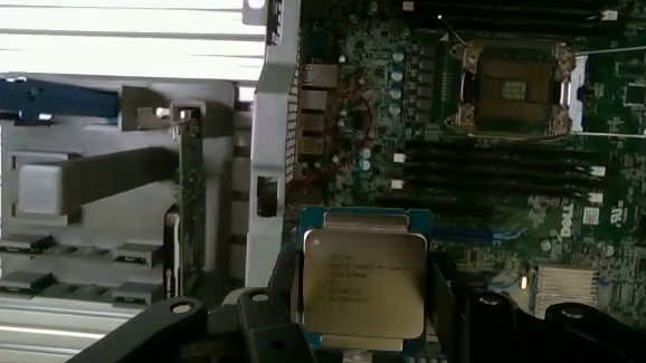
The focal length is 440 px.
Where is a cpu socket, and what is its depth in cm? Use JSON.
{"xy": [518, 95], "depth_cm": 34.4}
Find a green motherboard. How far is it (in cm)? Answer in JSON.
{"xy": [570, 210], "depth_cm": 34.9}
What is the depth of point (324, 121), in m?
0.35
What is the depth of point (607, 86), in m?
0.34
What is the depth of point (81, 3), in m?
0.39
